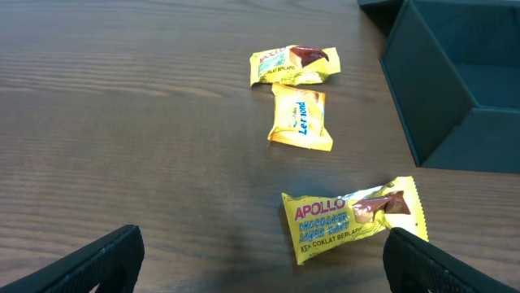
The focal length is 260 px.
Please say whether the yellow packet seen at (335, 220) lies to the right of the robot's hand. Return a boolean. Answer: true
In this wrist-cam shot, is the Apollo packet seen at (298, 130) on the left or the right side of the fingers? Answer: right
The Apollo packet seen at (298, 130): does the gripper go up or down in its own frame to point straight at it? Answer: down
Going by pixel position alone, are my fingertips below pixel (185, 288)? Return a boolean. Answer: false
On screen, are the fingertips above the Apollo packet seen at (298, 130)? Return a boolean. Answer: false
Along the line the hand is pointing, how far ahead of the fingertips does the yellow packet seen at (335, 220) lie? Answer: 73 millimeters
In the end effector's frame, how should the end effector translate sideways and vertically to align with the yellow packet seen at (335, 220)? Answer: 52 millimeters to the right and 56 millimeters down
